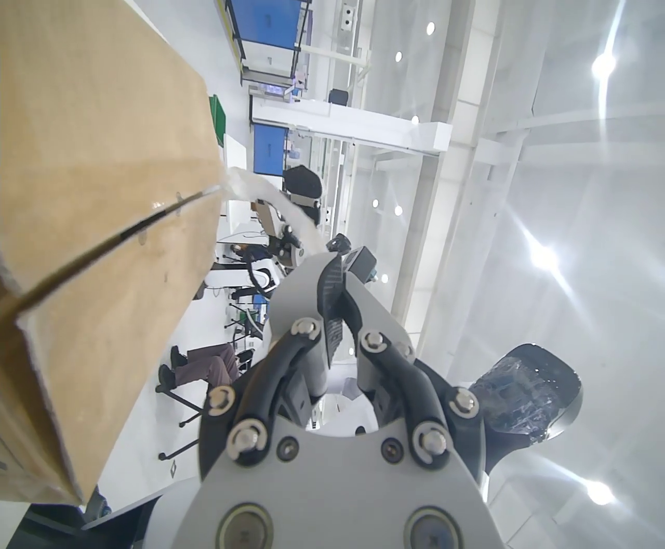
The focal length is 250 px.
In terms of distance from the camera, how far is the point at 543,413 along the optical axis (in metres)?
0.444

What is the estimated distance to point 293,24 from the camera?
3018mm

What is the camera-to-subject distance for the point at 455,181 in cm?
422.7

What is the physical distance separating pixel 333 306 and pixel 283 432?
6.0 cm

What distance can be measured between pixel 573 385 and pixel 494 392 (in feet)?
0.471

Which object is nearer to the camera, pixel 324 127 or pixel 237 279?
pixel 237 279

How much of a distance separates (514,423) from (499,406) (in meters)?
0.038

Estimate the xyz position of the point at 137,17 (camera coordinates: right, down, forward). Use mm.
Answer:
(-116, -147, 126)

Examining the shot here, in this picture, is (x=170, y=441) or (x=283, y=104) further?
(x=283, y=104)

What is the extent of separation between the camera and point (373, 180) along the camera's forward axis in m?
6.146

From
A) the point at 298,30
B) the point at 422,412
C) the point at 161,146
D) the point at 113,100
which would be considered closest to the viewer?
the point at 422,412

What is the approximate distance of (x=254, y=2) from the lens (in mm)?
2703

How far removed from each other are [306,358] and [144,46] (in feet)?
0.684

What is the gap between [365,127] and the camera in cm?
433.1

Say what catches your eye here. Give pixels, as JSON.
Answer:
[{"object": "box", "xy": [104, 156]}]

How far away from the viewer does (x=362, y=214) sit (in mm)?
6460

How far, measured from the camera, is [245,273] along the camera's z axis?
6.791 ft

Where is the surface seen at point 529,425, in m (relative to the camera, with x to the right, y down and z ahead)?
(0.361, 0.288, 0.448)
